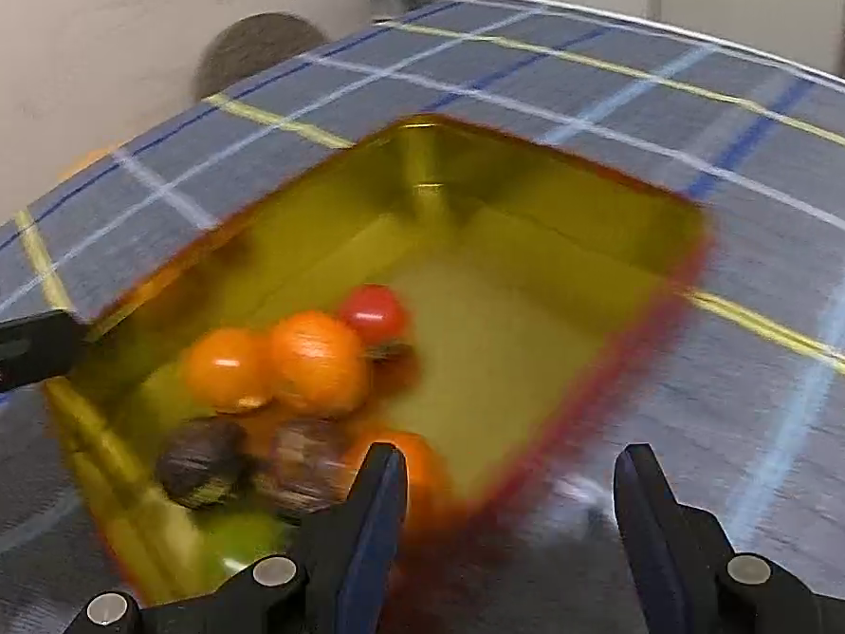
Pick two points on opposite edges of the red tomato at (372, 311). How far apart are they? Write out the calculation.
Real size ≈ 2.9 cm
Edges: (353, 291), (401, 341)
Size in the image = √((401 - 353)² + (341 - 291)²) = 69 px
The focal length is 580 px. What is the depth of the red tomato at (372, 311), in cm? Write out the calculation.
Depth = focal length · real size / size in the image = 580 · 2.9 / 69 = 24.4 cm
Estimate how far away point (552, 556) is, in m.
0.178
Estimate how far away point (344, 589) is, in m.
0.074
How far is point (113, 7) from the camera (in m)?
1.145
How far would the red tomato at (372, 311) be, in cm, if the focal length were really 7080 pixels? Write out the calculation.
Depth = focal length · real size / size in the image = 7080 · 2.9 / 69 = 297.6 cm
